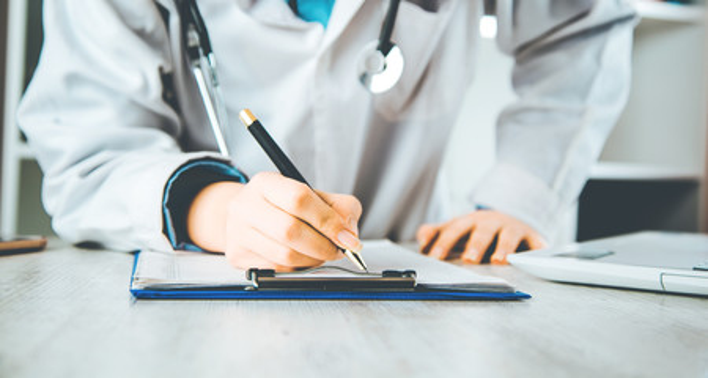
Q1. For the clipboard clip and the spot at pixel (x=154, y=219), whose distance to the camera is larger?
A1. spot at pixel (x=154, y=219)

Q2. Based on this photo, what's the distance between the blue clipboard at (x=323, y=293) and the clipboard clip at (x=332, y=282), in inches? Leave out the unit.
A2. 0.3

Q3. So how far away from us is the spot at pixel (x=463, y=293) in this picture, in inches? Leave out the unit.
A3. 17.3

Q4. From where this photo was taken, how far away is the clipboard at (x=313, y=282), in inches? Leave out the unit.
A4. 17.0

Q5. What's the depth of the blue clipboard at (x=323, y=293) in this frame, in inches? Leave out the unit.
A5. 17.0

